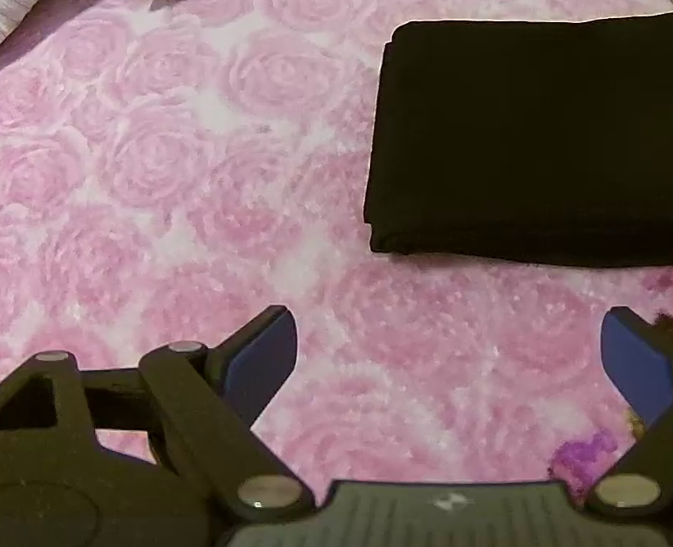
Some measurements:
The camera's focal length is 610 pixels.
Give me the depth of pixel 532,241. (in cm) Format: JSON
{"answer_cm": 44}

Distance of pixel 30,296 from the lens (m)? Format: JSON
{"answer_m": 0.56}

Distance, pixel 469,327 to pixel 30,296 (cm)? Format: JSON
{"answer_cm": 42}

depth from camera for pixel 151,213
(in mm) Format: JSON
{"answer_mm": 570}

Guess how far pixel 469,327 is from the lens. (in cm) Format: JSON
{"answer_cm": 45}

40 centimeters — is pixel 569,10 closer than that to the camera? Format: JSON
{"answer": false}

